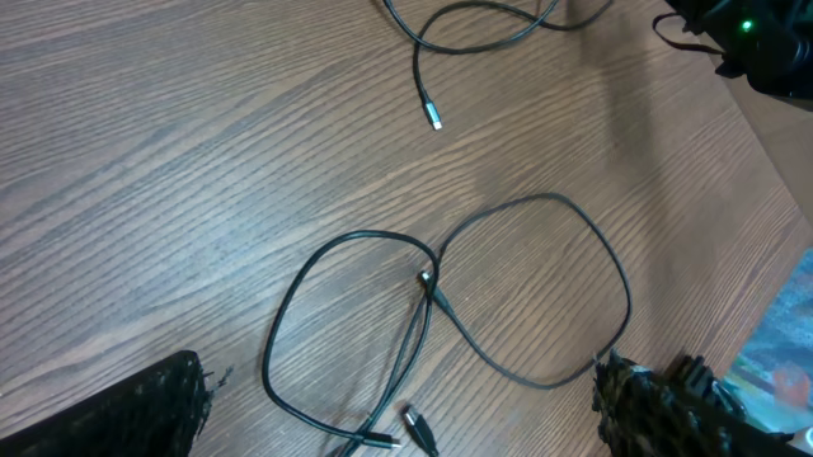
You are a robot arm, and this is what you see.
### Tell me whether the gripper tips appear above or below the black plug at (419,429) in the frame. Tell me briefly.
The gripper tips appear above the black plug at (419,429) in the frame.

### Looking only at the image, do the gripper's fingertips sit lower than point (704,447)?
No.

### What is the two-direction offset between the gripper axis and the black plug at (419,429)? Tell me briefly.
Adjust 1.1 cm right and 23.3 cm down.

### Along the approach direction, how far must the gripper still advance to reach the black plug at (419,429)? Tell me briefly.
Something like 16.6 cm.

